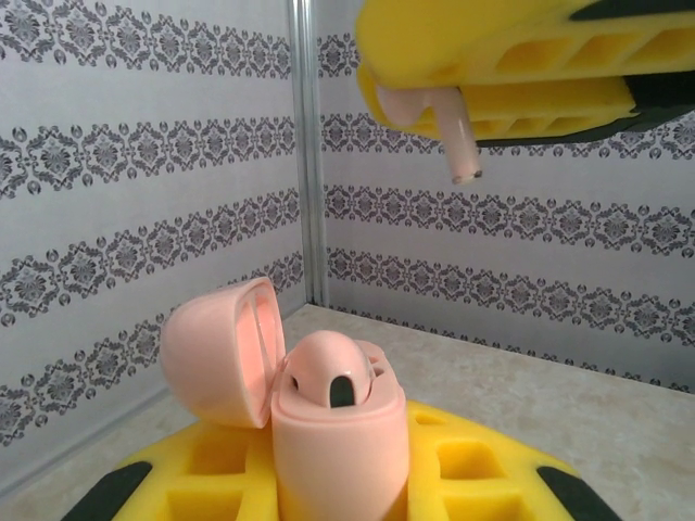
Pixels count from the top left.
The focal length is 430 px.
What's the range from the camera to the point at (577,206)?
63.7 cm

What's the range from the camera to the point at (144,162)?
57.2 cm

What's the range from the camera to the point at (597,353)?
68.3 cm

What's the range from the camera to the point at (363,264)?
87.6 cm

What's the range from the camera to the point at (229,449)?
6.9 cm

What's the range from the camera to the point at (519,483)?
5.7 cm

